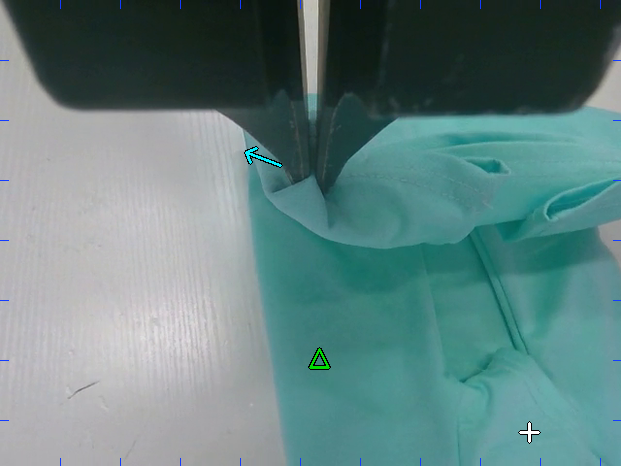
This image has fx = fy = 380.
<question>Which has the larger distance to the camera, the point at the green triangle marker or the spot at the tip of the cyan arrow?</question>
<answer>the spot at the tip of the cyan arrow</answer>
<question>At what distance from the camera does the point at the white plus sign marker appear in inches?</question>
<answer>about 8.2in</answer>
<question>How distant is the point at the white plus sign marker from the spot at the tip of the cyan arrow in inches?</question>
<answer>about 9.4in</answer>
